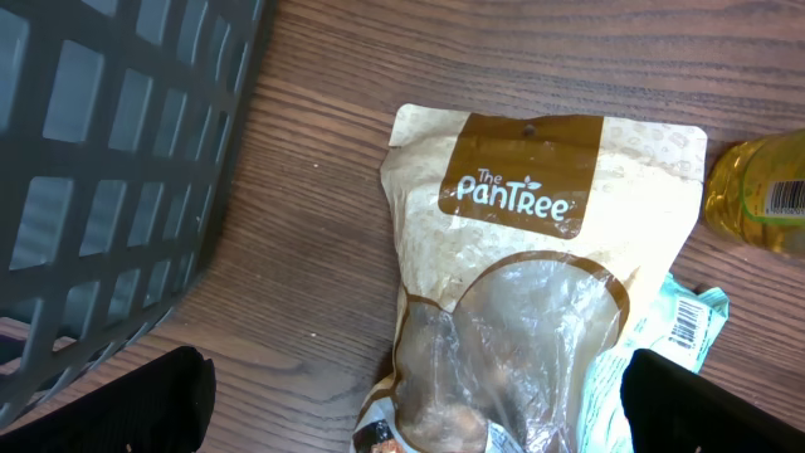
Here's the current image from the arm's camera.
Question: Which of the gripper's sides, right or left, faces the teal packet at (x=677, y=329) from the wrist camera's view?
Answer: right

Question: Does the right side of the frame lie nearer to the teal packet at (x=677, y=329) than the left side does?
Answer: yes

